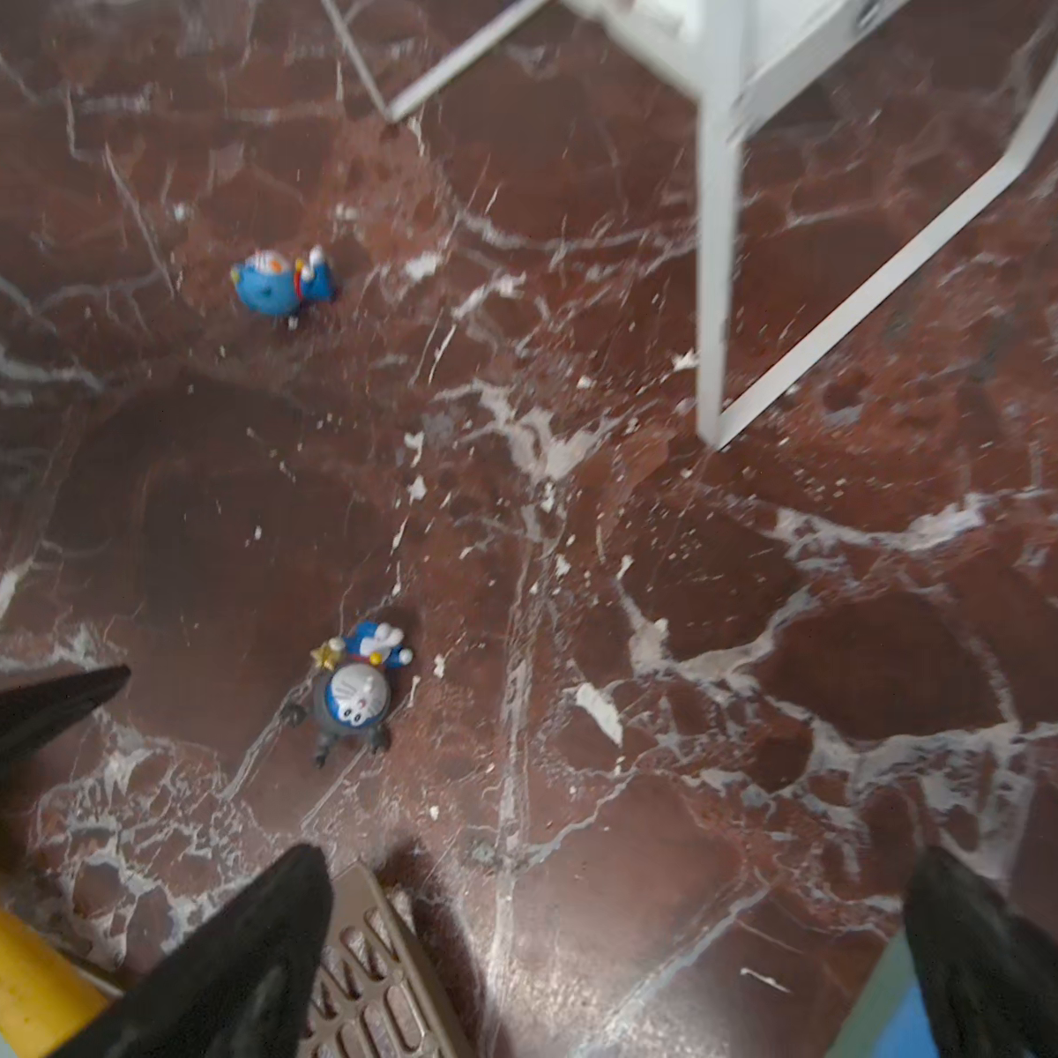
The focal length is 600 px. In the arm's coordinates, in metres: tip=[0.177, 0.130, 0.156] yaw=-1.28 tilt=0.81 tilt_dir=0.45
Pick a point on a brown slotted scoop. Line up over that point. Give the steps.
Brown slotted scoop: pixel (380, 1011)
Where the gripper would land: (666, 799)
Offset right in the image ≈ -0.110 m
Offset up in the image ≈ -0.069 m
Image right, in the arm's axes = (cos(yaw), sin(yaw)) = (cos(-1.28), sin(-1.28)) = (0.287, -0.958)
Image up, in the arm's axes = (-sin(yaw), cos(yaw)) = (0.958, 0.287)
Move = offset right × image right + offset up × image up = -0.110 × (0.287, -0.958) + (-0.069) × (0.958, 0.287) = (-0.098, 0.086) m
Goal = tip + move = (0.177, 0.130) + (-0.098, 0.086) = (0.079, 0.216) m
Length of the move = √((-0.098)² + 0.086²) = 0.130 m
Lined up before the move (within 0.02 m)? 0.130 ≥ 0.02, so no
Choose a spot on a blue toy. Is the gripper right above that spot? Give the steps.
Blue toy: pixel (274, 288)
Where the gripper would land: (666, 799)
Offset right in the image ≈ -0.192 m
Offset up in the image ≈ 0.232 m
Image right, in the arm's axes = (cos(yaw), sin(yaw)) = (cos(-1.28), sin(-1.28)) = (0.287, -0.958)
Image up, in the arm's axes = (-sin(yaw), cos(yaw)) = (0.958, 0.287)
Move = offset right × image right + offset up × image up = -0.192 × (0.287, -0.958) + 0.232 × (0.958, 0.287) = (0.167, 0.251) m
Goal = tip + move = (0.177, 0.130) + (0.167, 0.251) = (0.344, 0.381) m
Length of the move = √(0.167² + 0.251²) = 0.301 m
Lined up (within 0.02 m)? 0.301 ≥ 0.02, so no
